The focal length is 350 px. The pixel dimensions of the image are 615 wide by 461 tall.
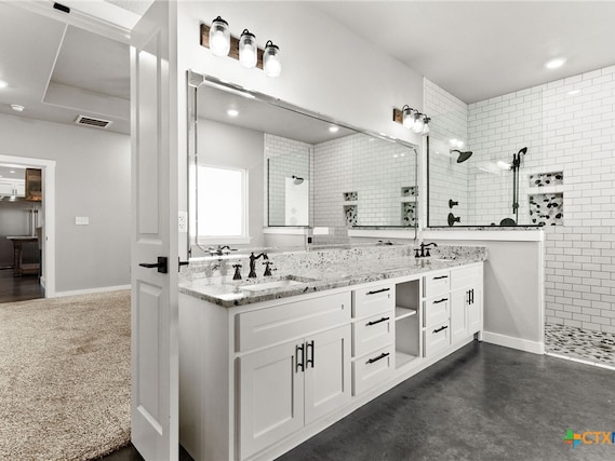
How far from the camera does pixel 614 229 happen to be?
3695mm

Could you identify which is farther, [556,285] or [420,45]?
[556,285]

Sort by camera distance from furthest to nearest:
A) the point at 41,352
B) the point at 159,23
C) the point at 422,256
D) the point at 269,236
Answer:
the point at 422,256, the point at 41,352, the point at 269,236, the point at 159,23

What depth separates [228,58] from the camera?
7.34ft

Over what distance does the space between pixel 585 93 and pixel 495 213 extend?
5.31ft

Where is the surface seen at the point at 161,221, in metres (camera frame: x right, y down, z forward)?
(-0.60, -0.04, 1.43)

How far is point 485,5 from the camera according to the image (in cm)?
281

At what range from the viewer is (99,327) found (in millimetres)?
3677

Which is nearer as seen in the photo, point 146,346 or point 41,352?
point 146,346

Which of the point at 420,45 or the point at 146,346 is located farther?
the point at 420,45

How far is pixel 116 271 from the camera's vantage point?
225 inches

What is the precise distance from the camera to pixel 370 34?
126 inches

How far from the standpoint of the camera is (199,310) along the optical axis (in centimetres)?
163

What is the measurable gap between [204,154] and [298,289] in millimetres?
1028

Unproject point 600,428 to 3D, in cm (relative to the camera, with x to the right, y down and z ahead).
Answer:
(166, 112, 196)

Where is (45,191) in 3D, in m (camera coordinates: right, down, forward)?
(-3.80, -0.56, 5.07)

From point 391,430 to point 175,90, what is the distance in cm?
201

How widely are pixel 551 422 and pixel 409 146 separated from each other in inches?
108

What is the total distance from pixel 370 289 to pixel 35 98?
15.4 feet

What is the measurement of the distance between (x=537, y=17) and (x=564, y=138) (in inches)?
66.3

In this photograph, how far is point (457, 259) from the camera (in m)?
3.46

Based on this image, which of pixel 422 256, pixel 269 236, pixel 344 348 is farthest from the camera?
pixel 422 256

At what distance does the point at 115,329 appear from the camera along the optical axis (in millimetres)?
3609
